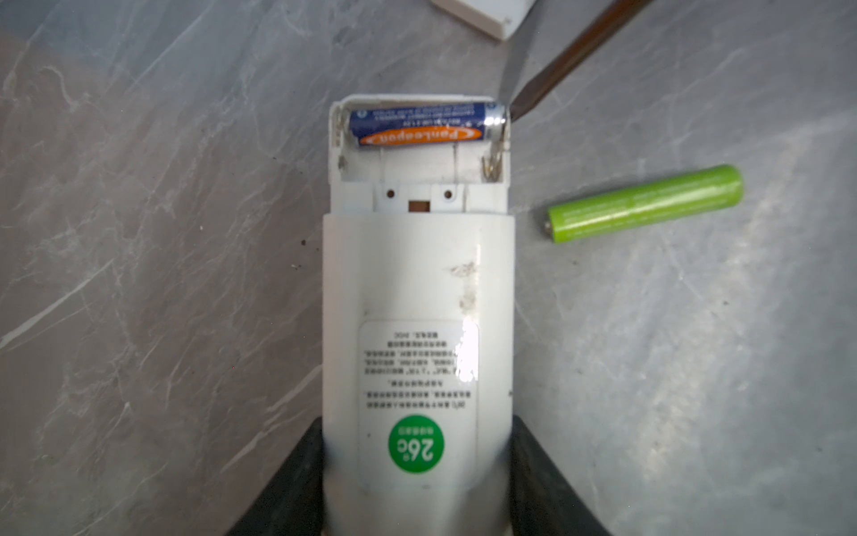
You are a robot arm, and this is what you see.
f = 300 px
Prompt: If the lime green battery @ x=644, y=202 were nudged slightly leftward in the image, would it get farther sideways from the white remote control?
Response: No.

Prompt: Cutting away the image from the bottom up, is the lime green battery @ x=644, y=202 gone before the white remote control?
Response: No.

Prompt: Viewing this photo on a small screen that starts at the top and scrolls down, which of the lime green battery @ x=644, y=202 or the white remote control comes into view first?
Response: The lime green battery.

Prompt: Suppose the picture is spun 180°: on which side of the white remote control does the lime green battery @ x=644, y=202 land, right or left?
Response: Left.

